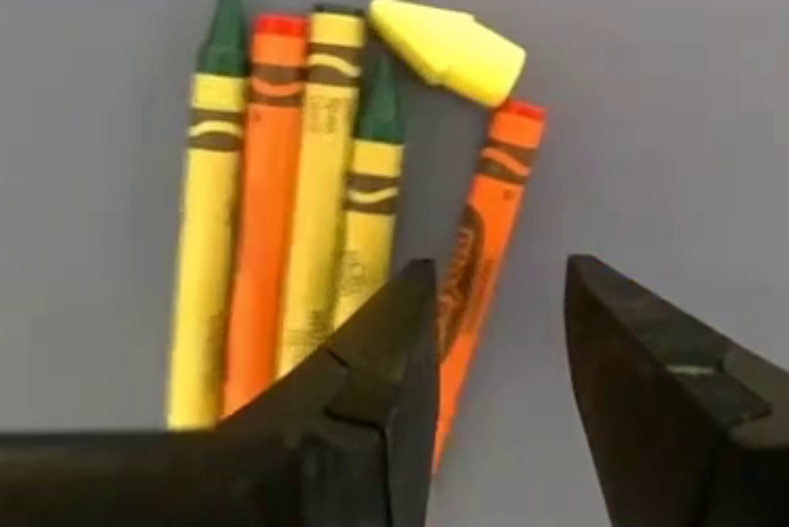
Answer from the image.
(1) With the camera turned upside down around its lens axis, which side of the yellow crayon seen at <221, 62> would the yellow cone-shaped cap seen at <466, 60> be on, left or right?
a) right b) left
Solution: b
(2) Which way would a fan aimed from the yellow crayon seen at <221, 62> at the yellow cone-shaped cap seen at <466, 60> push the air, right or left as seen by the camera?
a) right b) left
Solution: a
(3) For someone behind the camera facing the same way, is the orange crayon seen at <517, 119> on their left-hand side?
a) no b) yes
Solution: a
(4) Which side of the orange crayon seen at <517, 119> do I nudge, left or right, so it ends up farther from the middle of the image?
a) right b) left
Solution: b
